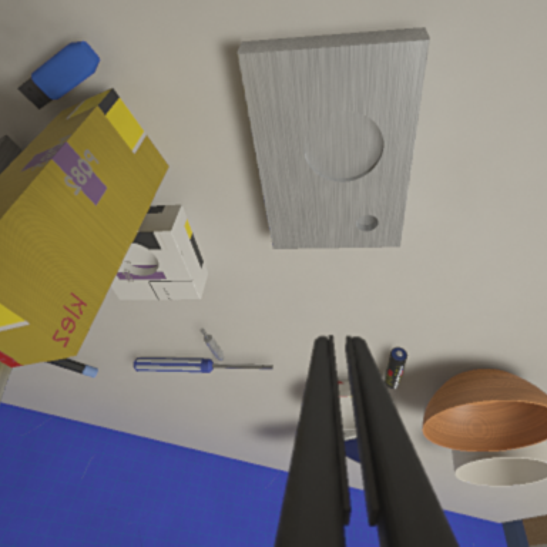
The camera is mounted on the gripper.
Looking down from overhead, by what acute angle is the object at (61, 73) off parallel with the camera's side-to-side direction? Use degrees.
31 degrees

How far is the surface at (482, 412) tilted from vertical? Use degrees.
45 degrees

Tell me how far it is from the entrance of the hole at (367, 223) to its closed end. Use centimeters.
0.5 centimeters

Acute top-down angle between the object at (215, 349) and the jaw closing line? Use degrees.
77 degrees

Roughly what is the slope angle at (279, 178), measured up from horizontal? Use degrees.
0 degrees

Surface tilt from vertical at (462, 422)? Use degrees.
36 degrees

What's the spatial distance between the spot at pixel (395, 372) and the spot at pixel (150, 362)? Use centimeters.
22.6 centimeters

